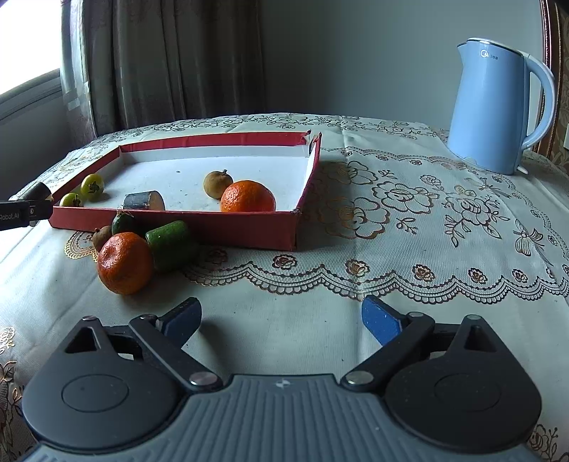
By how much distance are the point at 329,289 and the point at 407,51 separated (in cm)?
101.4

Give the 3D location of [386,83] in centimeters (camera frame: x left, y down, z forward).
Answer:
(-40.7, -59.5, 85.6)

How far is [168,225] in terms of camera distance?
0.181 m

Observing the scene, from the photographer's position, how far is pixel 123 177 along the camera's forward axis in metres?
0.329

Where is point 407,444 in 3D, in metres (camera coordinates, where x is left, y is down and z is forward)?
(-0.023, 0.038, 0.034)

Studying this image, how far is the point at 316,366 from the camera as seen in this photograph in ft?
0.415

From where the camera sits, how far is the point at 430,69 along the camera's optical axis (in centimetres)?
71.8

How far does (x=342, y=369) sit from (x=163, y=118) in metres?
0.948

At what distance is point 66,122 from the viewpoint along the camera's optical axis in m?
0.620

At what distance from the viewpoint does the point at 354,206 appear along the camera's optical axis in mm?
245

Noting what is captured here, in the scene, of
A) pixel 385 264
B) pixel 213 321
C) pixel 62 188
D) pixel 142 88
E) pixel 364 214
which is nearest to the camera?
pixel 213 321

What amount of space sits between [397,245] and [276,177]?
154 millimetres

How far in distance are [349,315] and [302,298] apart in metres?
0.031

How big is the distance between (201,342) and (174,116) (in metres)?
0.918

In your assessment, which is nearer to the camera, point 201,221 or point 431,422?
point 431,422

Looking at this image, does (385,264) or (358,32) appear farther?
(358,32)

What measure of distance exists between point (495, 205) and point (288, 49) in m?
1.129

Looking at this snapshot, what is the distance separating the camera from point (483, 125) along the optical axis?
0.313 metres

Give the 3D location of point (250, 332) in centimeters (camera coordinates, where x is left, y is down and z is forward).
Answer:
(1.8, 5.5, 14.6)

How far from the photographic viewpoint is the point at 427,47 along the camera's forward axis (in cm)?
67.3

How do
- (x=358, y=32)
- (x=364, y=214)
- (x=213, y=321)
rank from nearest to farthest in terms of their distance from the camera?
(x=213, y=321)
(x=364, y=214)
(x=358, y=32)

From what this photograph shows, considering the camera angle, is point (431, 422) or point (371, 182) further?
point (371, 182)

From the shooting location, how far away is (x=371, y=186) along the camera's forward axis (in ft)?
0.905
